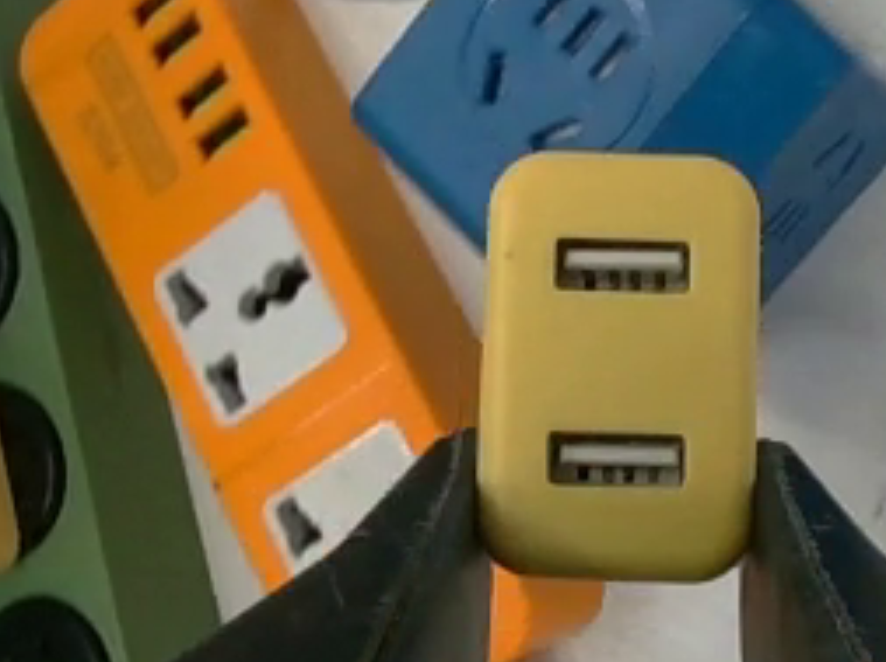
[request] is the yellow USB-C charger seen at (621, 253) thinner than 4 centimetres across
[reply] yep
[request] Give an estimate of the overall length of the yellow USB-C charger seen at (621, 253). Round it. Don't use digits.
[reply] four centimetres
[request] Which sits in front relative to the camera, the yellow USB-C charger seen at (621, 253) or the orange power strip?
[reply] the yellow USB-C charger
